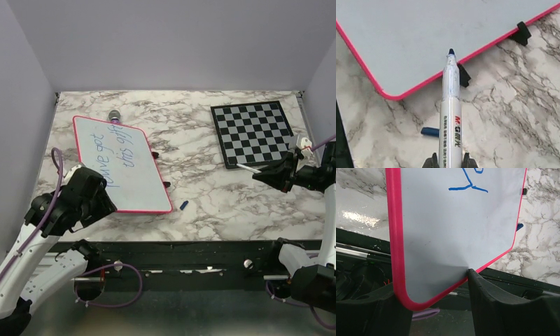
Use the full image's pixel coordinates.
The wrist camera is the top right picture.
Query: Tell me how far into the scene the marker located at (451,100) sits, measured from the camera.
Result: I'd say 14.3 cm.
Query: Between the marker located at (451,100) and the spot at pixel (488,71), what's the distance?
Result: About 39.4 cm apart.
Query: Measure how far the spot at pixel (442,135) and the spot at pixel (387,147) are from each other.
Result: Looks like 35.1 cm.
